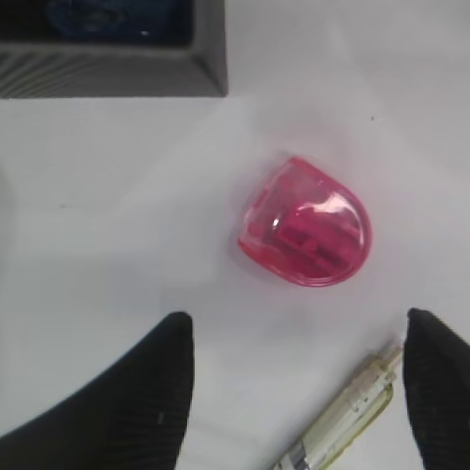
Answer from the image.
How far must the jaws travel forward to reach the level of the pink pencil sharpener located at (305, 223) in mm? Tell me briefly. The pink pencil sharpener located at (305, 223): 41 mm.
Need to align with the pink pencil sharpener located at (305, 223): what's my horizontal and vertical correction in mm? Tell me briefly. That's 2 mm to the right and 17 mm up.
